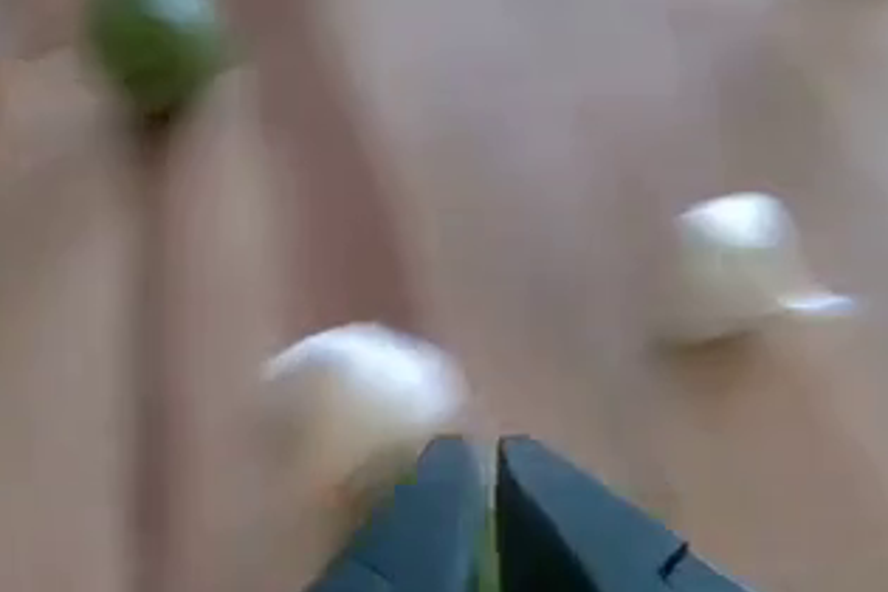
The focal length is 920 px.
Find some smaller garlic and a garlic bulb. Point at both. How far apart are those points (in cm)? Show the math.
Smaller garlic: at (742, 283), depth ≈ 21.3 cm
Garlic bulb: at (367, 390), depth ≈ 19.6 cm
Gap in the image plane ≈ 9.0 cm
Depth gap = 21.3 - 19.6 = 1.7 cm
Total distance = √(gap in the image plane² + depth gap²) = √(9.0² + 1.7²) = 9.2 cm
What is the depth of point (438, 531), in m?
0.077
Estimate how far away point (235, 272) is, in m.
0.275
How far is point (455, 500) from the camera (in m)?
0.085
